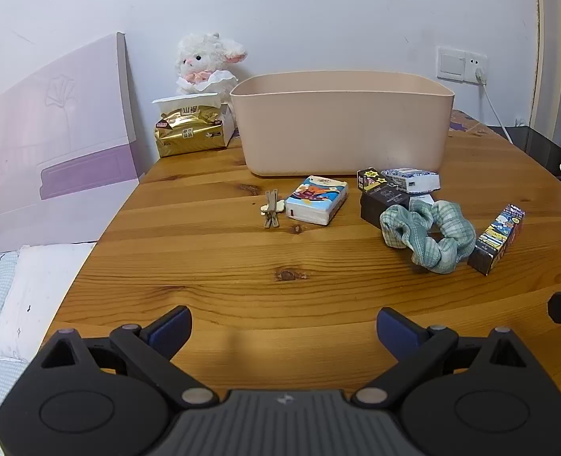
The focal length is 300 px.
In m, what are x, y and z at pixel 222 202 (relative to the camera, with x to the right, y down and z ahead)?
(-0.073, -0.032, 0.369)

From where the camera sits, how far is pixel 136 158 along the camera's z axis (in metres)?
0.681

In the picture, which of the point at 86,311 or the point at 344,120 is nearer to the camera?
the point at 86,311

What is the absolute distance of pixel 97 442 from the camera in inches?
1.48

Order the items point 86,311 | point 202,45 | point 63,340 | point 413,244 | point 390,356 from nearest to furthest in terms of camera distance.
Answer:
point 63,340 → point 390,356 → point 413,244 → point 86,311 → point 202,45

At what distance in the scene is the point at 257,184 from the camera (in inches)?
15.59

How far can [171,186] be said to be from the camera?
42.7cm

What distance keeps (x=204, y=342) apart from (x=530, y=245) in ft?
1.130

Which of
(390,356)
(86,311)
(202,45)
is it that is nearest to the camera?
(390,356)

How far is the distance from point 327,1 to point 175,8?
36.0cm

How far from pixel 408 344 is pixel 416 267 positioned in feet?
0.516

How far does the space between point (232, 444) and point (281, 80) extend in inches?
20.90

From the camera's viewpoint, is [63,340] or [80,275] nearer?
[63,340]

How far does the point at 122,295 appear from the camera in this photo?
0.253m

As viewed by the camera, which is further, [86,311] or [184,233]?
[184,233]

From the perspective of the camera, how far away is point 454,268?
9.04 inches

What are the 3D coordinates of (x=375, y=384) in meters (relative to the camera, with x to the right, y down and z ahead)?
(0.023, 0.038, 0.063)

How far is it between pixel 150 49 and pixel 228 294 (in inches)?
26.65

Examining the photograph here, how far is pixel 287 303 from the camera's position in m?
0.232

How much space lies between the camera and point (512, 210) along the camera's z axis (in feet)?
0.854

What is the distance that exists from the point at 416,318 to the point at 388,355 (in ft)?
0.132

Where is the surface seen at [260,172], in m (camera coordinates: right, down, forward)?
(-0.027, -0.075, 0.396)

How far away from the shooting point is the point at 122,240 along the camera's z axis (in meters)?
0.327
